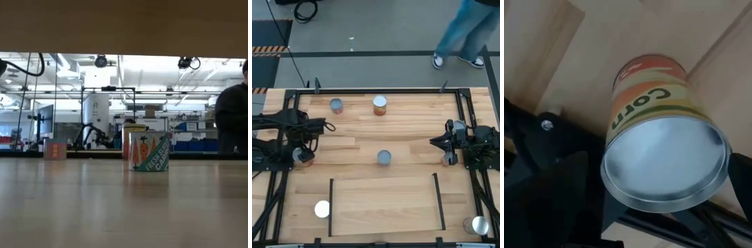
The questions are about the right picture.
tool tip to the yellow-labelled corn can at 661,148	0.8 centimeters.
